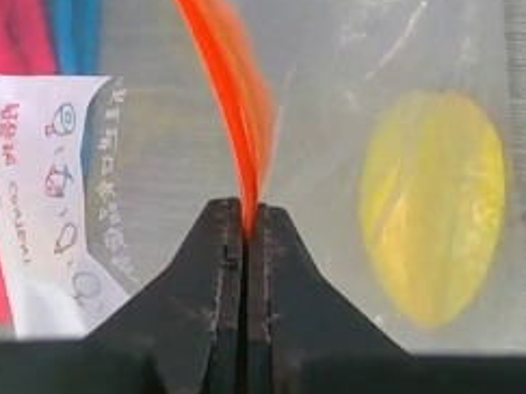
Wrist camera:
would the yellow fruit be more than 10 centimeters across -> no
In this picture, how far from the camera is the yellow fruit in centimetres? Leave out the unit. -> 38.1
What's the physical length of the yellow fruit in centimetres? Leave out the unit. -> 10.5
